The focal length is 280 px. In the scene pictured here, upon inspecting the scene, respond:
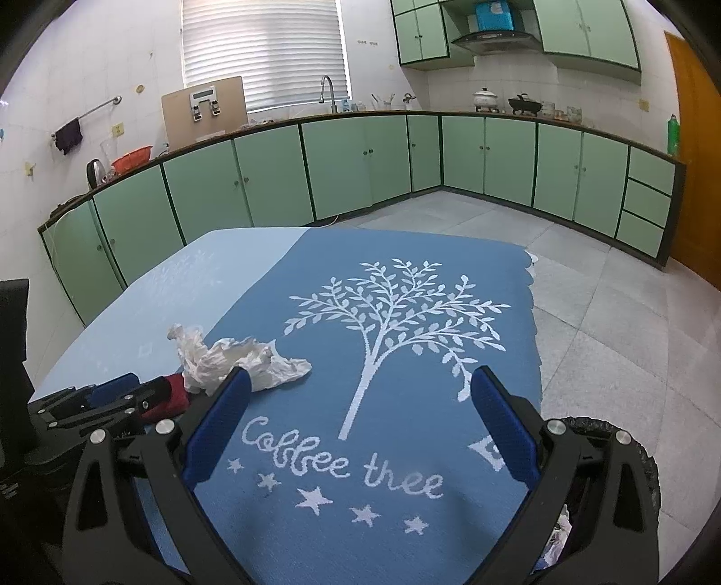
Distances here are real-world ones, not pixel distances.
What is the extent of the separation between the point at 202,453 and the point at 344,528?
0.092 m

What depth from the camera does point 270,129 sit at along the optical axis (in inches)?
52.99

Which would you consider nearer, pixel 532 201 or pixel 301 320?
pixel 301 320

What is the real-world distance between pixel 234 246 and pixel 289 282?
18.7cm

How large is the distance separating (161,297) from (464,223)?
1745mm

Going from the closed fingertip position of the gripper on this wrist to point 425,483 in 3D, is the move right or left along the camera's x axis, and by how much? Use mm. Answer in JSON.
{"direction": "right", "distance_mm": 33}

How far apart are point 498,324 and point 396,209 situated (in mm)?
1929

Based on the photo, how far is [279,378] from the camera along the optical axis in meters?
0.186

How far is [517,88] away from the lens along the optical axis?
1.663 metres

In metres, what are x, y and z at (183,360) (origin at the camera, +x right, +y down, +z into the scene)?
(-0.134, 0.050, 0.171)

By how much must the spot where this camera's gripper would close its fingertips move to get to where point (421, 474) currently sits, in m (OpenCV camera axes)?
(0.031, 0.064, -0.002)

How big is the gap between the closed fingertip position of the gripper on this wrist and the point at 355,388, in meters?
0.064

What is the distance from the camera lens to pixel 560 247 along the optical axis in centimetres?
133.1

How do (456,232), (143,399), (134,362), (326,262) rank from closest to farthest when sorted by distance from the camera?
(143,399), (134,362), (326,262), (456,232)

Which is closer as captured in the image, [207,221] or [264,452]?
[264,452]

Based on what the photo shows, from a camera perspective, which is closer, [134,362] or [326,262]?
[134,362]

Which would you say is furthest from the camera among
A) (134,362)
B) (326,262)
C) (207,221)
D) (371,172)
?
(371,172)

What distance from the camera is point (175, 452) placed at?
0.187 feet

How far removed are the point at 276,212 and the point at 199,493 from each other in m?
1.687

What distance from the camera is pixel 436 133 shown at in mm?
2093

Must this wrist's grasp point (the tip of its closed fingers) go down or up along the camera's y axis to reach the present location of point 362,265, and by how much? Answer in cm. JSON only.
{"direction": "up", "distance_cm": 7.1}

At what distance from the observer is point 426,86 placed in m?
2.354

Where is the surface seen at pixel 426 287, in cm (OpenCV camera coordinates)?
(6.4, -0.7, 27.4)

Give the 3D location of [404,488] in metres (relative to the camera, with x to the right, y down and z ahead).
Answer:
(0.023, 0.106, 0.122)

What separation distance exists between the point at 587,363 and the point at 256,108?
8.076 ft

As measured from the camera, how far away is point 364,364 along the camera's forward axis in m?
0.202

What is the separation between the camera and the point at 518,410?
0.076 metres
